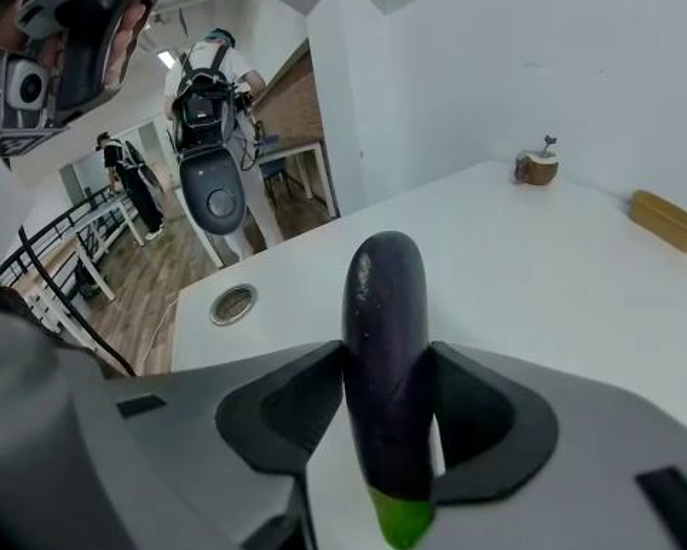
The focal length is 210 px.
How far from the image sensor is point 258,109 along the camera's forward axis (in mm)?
3844

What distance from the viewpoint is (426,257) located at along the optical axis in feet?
0.875

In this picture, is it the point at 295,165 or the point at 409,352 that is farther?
the point at 295,165

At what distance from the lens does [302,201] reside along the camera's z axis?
2.800 metres

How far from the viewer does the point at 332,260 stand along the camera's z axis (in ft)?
1.007

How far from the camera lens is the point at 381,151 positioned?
2.868 feet

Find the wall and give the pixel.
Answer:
(613, 61)

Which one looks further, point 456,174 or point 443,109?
point 443,109

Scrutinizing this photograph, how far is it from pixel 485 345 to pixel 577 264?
0.624 ft

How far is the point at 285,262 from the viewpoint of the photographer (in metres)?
0.324

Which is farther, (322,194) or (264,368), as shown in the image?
(322,194)

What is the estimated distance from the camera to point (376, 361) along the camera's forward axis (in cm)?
9.9

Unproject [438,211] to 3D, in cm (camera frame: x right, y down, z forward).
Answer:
(16.7, -11.1, 34.3)

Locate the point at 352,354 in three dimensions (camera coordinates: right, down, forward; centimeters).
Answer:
(0.4, 3.9, 10.6)

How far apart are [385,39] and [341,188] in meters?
0.824

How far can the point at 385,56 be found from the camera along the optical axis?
1.995 feet

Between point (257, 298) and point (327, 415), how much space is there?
0.679 feet

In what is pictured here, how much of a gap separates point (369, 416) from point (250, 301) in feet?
0.744

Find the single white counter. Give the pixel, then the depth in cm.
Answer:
(570, 289), 16.4 cm
